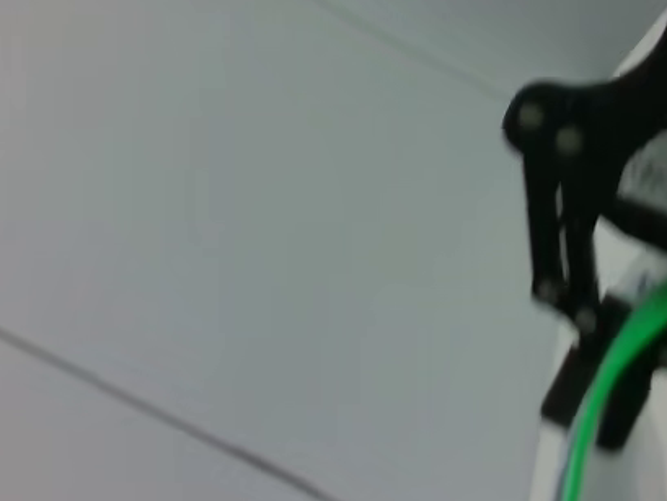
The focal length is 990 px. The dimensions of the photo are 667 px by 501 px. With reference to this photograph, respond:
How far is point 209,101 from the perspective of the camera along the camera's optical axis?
22.93 inches

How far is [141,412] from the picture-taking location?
47.9cm

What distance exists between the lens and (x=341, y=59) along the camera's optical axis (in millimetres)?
632

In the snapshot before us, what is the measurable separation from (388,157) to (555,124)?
0.463 meters

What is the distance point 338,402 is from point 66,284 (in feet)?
0.498

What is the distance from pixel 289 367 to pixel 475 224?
6.27 inches

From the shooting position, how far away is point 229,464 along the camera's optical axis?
482mm

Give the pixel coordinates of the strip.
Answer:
[600,403]

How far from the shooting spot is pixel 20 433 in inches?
17.85

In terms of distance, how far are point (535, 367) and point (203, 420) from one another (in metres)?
0.196

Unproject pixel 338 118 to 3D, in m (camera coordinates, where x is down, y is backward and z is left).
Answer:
(-0.081, -0.608, -0.003)

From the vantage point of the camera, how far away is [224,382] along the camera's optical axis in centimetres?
50.2

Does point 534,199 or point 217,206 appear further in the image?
point 217,206

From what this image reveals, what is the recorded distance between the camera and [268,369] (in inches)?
20.23

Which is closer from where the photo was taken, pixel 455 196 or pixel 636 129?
pixel 636 129

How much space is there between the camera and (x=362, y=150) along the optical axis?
603 millimetres

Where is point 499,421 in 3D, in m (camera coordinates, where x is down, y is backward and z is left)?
(0.092, -0.546, -0.089)

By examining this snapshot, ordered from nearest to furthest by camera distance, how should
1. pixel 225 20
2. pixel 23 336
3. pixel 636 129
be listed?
1. pixel 636 129
2. pixel 23 336
3. pixel 225 20
